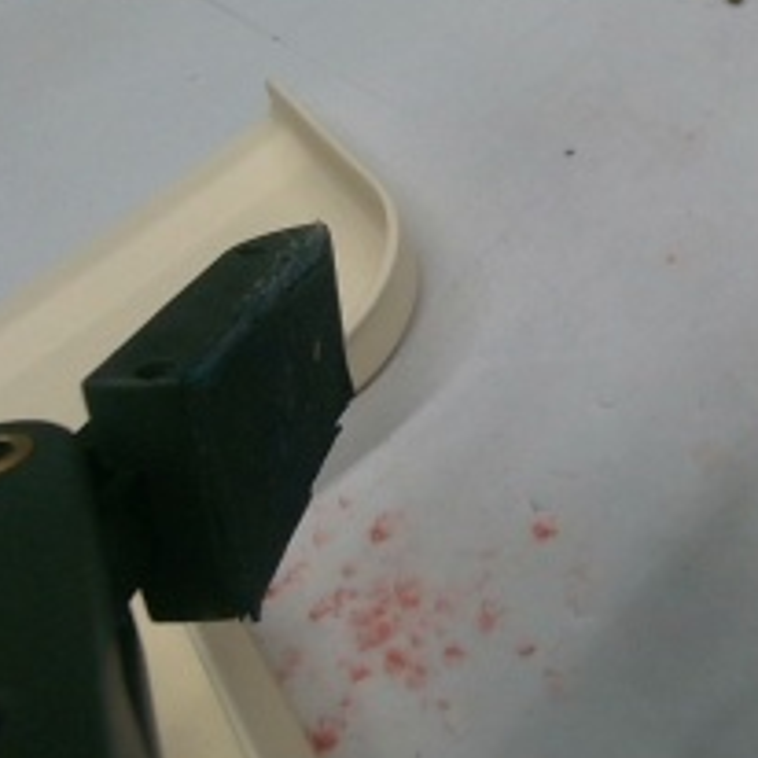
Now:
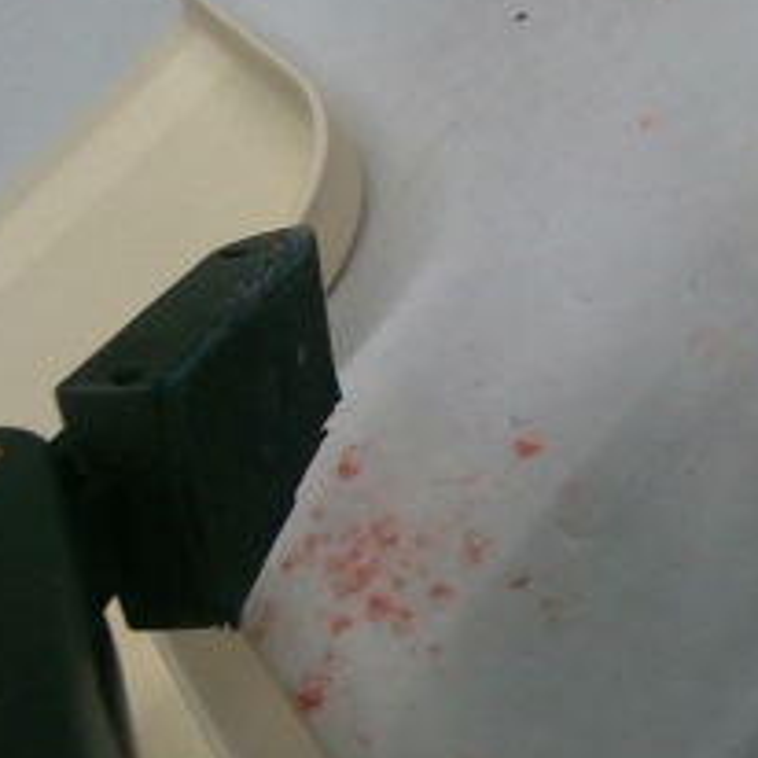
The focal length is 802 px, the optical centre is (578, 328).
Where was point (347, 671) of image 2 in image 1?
[361, 718]
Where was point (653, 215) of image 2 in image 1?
[671, 339]
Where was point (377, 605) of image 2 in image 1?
[394, 659]
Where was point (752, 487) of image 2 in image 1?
[739, 586]
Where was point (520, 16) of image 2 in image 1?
[569, 152]
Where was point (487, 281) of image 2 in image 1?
[520, 380]
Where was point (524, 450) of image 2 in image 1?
[541, 533]
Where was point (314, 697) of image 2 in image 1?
[329, 738]
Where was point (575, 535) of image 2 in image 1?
[580, 613]
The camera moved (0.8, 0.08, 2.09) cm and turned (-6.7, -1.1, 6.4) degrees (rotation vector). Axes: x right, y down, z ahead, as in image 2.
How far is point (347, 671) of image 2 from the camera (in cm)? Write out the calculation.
In image 1: (361, 718)
Lens distortion: small
Without the rotation = (361, 718) rotated by (6.7, 1.1, -6.4) degrees = (425, 626)
Disparity in x = 425 − 347 = 78 px
Pixels from centre = 425 − 578 = -153 px
Depth = (focal length × move right − pixels from centre × move ahead) / disparity = (802 × 0.8 − (-153) × 2.09) / 78 = (641.6 − (-319.77)) / 78 = 961.37 / 78 = 12.3 cm
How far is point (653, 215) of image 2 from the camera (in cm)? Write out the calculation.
In image 1: (671, 339)
Lens distortion: small
Without the rotation = (671, 339) rotated by (6.7, 1.1, -6.4) degrees = (683, 234)
Disparity in x = 683 − 653 = 30 px
Pixels from centre = 683 − 578 = 105 px
Depth = (focal length × move right − pixels from centre × move ahead) / disparity = (802 × 0.8 − 105 × 2.09) / 30 = (641.6 − 219.45) / 30 = 422.15 / 30 = 14.1 cm
